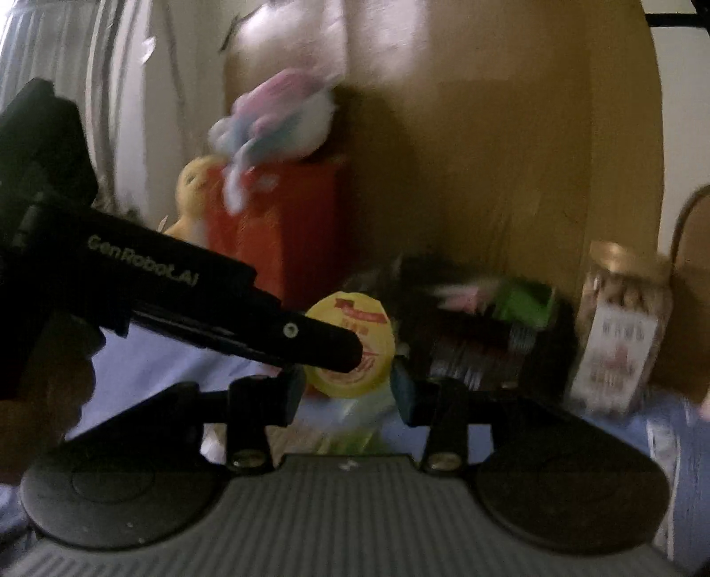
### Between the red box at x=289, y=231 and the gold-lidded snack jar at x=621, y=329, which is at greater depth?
That's the red box.

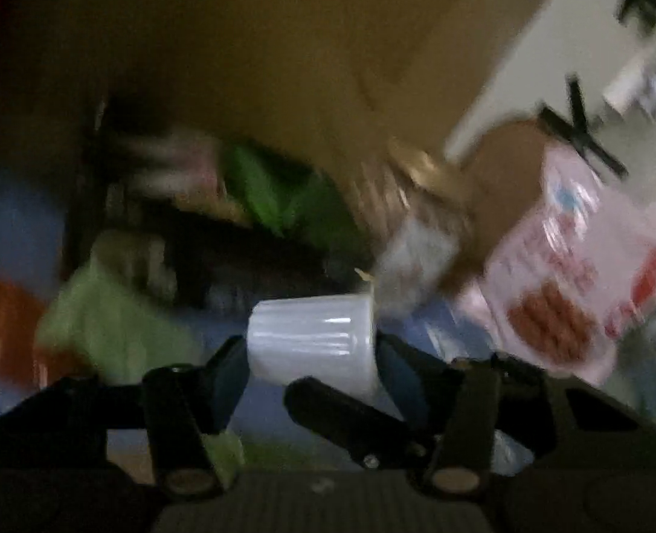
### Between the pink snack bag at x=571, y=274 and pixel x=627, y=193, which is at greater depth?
That's pixel x=627, y=193.

